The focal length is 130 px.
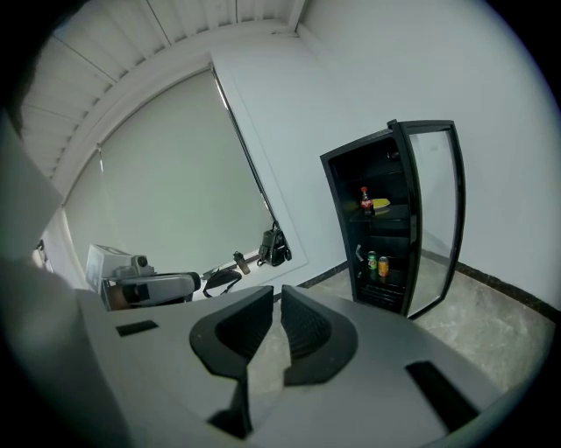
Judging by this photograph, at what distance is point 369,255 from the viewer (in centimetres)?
77.9

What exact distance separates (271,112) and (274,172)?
0.52 metres

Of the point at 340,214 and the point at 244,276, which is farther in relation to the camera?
the point at 244,276

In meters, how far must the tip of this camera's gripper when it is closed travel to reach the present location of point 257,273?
1.13

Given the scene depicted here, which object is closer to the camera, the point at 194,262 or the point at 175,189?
the point at 175,189

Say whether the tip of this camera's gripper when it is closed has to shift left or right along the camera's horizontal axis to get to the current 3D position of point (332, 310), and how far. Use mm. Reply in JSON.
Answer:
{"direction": "right", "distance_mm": 38}

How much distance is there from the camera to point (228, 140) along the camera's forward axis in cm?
109.6

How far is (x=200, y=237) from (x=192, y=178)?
587 mm

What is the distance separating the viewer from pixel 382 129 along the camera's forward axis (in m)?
0.80

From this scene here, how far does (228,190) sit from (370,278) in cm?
136.6

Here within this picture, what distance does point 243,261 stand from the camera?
1164mm

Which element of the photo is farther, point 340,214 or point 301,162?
point 301,162

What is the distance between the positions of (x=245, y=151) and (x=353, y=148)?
97.0 cm

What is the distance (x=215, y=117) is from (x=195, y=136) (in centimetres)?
27.5

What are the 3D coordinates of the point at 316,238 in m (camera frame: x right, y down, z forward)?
(0.320, 0.137, 1.131)

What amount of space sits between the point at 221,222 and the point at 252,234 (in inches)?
12.86

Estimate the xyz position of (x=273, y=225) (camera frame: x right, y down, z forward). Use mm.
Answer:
(-63, 24, 1291)

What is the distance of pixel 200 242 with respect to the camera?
1.23m

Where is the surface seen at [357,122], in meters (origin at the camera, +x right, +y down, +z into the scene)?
(0.731, -0.955, 0.977)

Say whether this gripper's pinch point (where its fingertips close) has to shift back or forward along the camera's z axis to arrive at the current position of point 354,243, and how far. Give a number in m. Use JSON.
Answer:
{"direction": "forward", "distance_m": 0.637}

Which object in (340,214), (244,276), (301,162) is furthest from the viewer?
(244,276)

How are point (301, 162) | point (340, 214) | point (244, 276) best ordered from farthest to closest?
point (244, 276) > point (301, 162) > point (340, 214)

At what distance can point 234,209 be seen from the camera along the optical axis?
1.23m

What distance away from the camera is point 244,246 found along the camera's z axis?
1.31 m

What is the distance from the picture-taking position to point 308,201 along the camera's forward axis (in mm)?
1058

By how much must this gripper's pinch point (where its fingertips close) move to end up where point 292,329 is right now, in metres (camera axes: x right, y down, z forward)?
(0.016, 0.032, -0.018)

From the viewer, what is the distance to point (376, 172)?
2.156 ft
